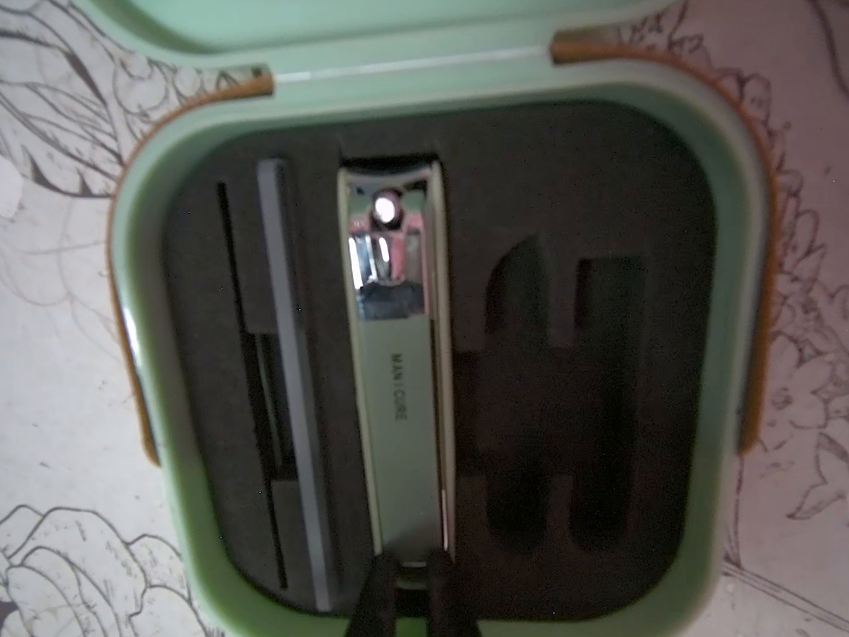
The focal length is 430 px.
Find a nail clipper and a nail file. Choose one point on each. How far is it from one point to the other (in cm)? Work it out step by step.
Nail clipper: pixel (397, 371), depth ≈ 8.2 cm
Nail file: pixel (292, 384), depth ≈ 8.4 cm
Difference in the image plane ≈ 2.1 cm
Depth difference = 8.4 - 8.2 = 0.2 cm
Distance = √(difference in the image plane² + depth difference²) = √(2.1² + 0.2²) = 2.1 cm
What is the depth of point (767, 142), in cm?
7.9
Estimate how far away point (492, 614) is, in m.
0.096
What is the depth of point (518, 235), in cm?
7.6
